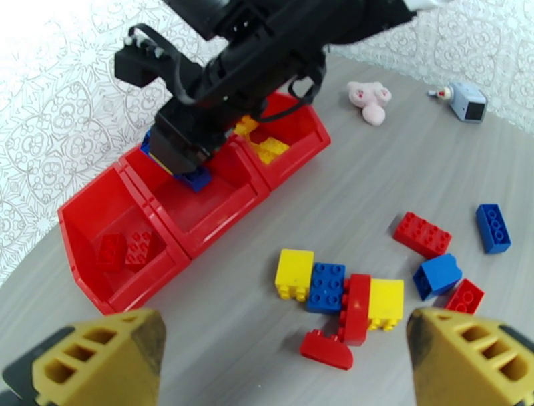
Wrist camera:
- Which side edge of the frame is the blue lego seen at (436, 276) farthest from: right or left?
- left
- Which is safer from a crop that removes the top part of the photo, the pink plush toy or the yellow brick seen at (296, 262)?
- the yellow brick
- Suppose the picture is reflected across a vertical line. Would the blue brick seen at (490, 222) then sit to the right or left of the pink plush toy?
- left
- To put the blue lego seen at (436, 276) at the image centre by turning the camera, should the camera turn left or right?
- right
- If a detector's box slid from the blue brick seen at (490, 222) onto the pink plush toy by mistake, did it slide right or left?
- left
